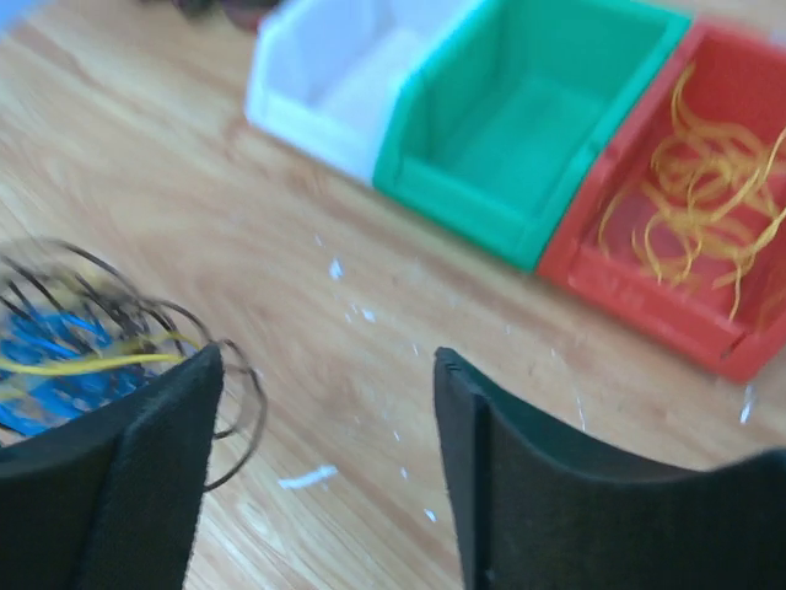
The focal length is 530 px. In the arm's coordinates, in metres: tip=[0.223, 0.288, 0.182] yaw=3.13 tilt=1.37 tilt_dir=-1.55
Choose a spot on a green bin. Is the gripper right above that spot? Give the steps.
Green bin: pixel (518, 97)
Spot straight below the gripper: (379, 471)
Offset right in the image ≈ 0.116 m
Offset up in the image ≈ 0.274 m
Image right, in the arm's axes = (cos(yaw), sin(yaw)) = (cos(3.13), sin(3.13)) = (-1.000, 0.012)
Image up, in the arm's axes = (-sin(yaw), cos(yaw)) = (-0.012, -1.000)
Move = offset right × image right + offset up × image up = 0.116 × (-1.000, 0.012) + 0.274 × (-0.012, -1.000) = (-0.119, -0.273) m
Goal = tip + move = (0.223, 0.288) + (-0.119, -0.273) = (0.104, 0.015) m
Length of the move = √((-0.119)² + (-0.273)²) = 0.298 m
Lined up (within 0.02 m)? 0.298 ≥ 0.02, so no
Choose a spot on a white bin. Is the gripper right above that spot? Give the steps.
White bin: pixel (342, 48)
Spot straight below the gripper: (379, 471)
Offset right in the image ≈ -0.021 m
Offset up in the image ≈ 0.332 m
Image right, in the arm's axes = (cos(yaw), sin(yaw)) = (cos(3.13), sin(3.13)) = (-1.000, 0.012)
Image up, in the arm's axes = (-sin(yaw), cos(yaw)) = (-0.012, -1.000)
Move = offset right × image right + offset up × image up = -0.021 × (-1.000, 0.012) + 0.332 × (-0.012, -1.000) = (0.017, -0.332) m
Goal = tip + move = (0.223, 0.288) + (0.017, -0.332) = (0.240, -0.044) m
Length of the move = √(0.017² + (-0.332)²) = 0.332 m
Lined up (within 0.02 m)? 0.332 ≥ 0.02, so no
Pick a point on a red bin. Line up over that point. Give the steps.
Red bin: pixel (758, 82)
Spot straight below the gripper: (379, 471)
Offset right in the image ≈ 0.239 m
Offset up in the image ≈ 0.207 m
Image right, in the arm's axes = (cos(yaw), sin(yaw)) = (cos(3.13), sin(3.13)) = (-1.000, 0.012)
Image up, in the arm's axes = (-sin(yaw), cos(yaw)) = (-0.012, -1.000)
Move = offset right × image right + offset up × image up = 0.239 × (-1.000, 0.012) + 0.207 × (-0.012, -1.000) = (-0.241, -0.204) m
Goal = tip + move = (0.223, 0.288) + (-0.241, -0.204) = (-0.018, 0.084) m
Length of the move = √((-0.241)² + (-0.204)²) = 0.316 m
Lined up before moving (within 0.02 m)? 0.316 ≥ 0.02, so no
